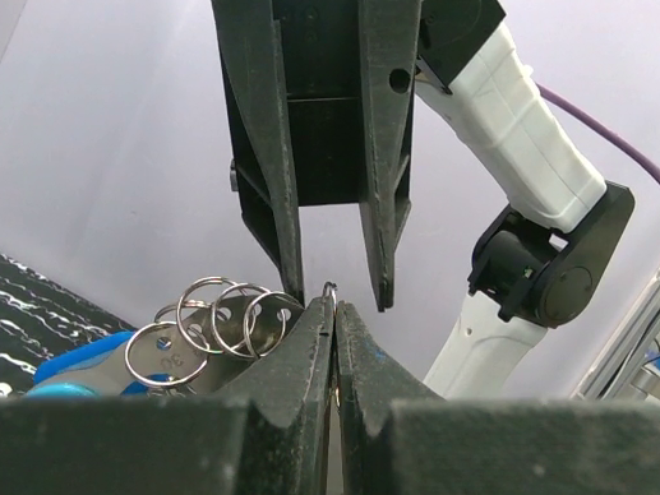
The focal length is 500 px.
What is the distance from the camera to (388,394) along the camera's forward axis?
0.260 feet

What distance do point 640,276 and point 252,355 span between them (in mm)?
753

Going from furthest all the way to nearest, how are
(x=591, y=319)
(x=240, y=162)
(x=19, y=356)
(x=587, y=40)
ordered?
(x=591, y=319), (x=587, y=40), (x=19, y=356), (x=240, y=162)

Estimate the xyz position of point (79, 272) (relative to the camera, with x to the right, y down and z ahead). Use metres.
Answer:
(-0.402, 0.040, 0.807)

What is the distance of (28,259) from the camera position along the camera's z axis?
817mm

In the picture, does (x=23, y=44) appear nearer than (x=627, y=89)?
No

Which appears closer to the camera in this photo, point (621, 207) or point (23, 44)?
point (621, 207)

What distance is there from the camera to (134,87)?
76.1 cm

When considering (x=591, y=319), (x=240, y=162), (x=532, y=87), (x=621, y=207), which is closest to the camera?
(x=240, y=162)

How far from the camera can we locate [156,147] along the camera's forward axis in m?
0.768

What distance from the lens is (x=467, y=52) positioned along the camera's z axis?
0.981 ft

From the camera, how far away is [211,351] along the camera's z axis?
15.0cm

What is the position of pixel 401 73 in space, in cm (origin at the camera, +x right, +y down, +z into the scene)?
(2.6, -6.4, 18.3)

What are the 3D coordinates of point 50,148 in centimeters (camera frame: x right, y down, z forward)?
(-43.9, -15.5, 79.0)

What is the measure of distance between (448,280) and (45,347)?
55.3 centimetres

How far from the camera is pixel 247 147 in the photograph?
0.206 m

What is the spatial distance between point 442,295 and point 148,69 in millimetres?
558

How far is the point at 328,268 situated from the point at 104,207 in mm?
366

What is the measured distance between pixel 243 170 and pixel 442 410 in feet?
0.618

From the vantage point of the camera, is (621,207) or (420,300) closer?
(621,207)

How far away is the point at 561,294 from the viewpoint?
15.94 inches

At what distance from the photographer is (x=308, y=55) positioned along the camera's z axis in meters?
0.198

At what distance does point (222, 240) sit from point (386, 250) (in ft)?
2.080
